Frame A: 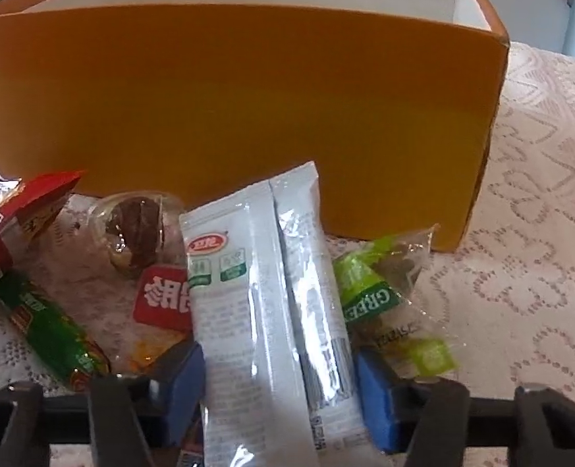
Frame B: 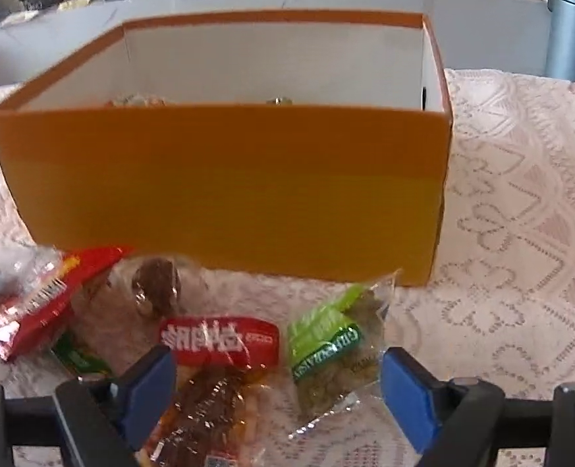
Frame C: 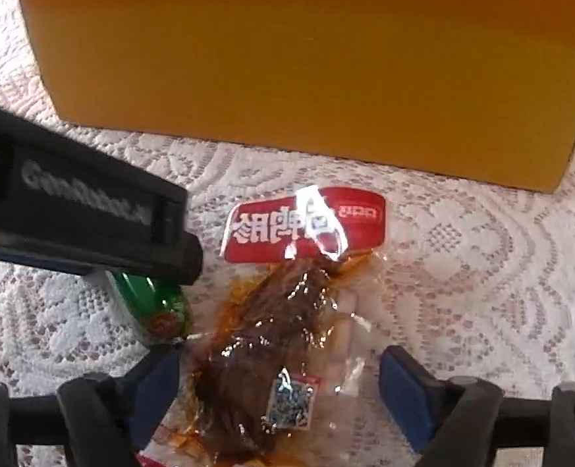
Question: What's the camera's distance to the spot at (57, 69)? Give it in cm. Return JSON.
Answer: {"result_cm": 25.2}

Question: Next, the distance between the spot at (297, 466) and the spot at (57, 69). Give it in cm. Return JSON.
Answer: {"result_cm": 24.5}

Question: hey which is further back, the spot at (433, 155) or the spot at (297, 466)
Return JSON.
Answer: {"result": "spot at (433, 155)"}

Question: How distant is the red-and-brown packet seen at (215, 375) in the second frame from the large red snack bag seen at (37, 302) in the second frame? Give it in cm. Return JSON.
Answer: {"result_cm": 10.0}

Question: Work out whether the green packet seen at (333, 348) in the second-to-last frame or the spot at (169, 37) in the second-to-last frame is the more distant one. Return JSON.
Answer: {"result": "spot at (169, 37) in the second-to-last frame"}

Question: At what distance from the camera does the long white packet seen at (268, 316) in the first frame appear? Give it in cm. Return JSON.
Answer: {"result_cm": 13.4}

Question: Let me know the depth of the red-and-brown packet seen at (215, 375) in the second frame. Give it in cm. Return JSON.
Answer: {"result_cm": 24.6}

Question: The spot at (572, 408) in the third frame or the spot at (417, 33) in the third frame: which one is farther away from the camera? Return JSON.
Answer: {"result": "spot at (417, 33) in the third frame"}

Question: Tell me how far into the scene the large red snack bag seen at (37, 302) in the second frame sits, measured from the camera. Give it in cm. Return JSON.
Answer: {"result_cm": 22.7}

